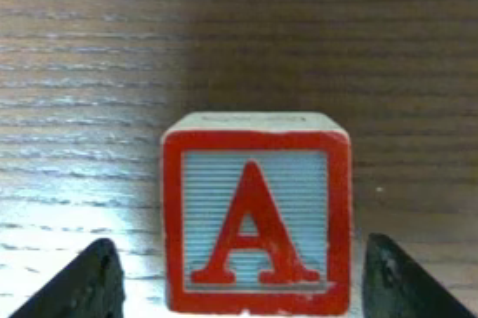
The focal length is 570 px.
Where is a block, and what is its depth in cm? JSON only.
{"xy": [258, 165], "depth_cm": 8.8}
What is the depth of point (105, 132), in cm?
11.9
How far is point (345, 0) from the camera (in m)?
0.116
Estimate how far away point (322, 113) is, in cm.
11.7
